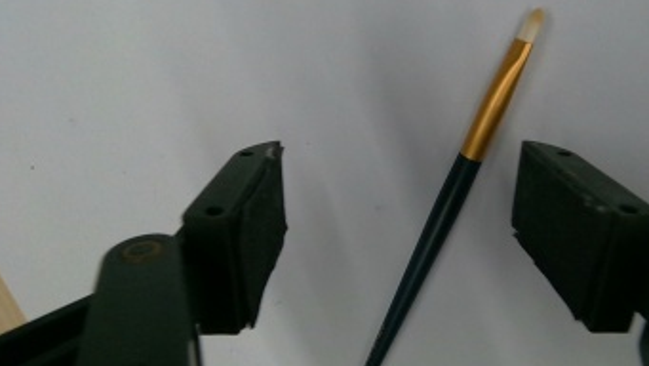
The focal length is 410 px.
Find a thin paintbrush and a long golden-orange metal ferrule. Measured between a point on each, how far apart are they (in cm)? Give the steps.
Thin paintbrush: at (461, 176), depth ≈ 12.7 cm
Long golden-orange metal ferrule: at (495, 103), depth ≈ 11.6 cm
Difference in the image plane ≈ 2.2 cm
Depth difference = 12.7 − 11.6 = 1.1 cm
Straight-line distance = √(difference in the image plane² + depth difference²) = √(2.2² + 1.1²) = 2.5 cm
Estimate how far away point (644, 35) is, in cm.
10.4
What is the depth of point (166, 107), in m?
0.155
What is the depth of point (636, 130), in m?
0.111
